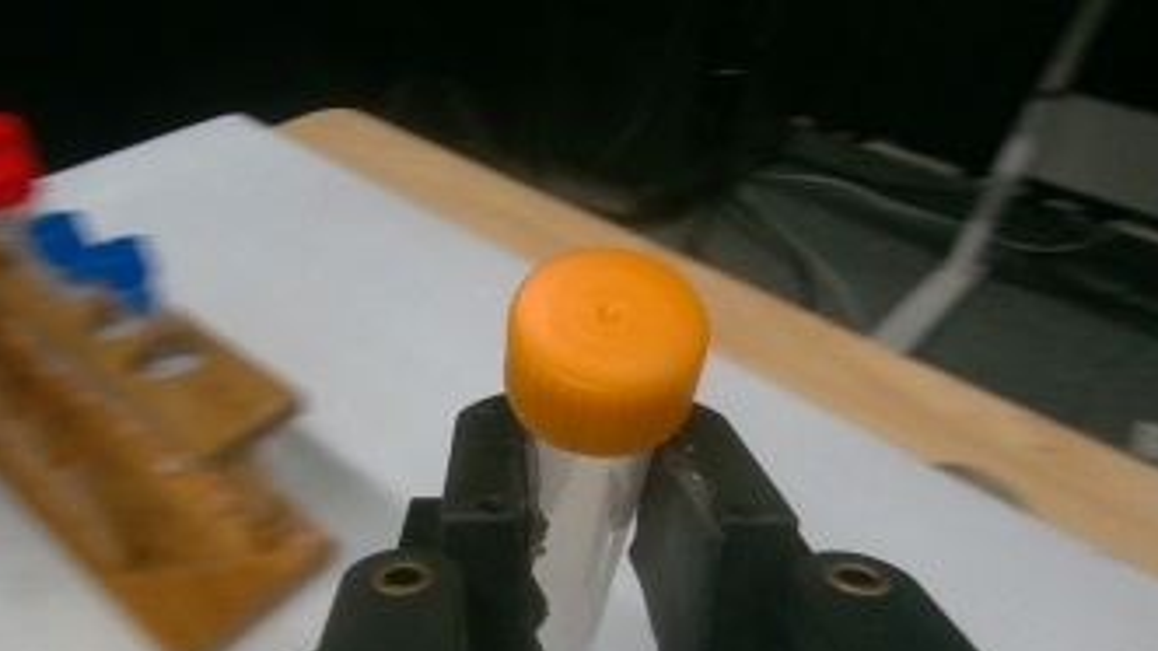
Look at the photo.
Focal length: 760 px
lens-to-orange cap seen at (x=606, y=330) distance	6.4 centimetres
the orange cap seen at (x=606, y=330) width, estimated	1.7 centimetres
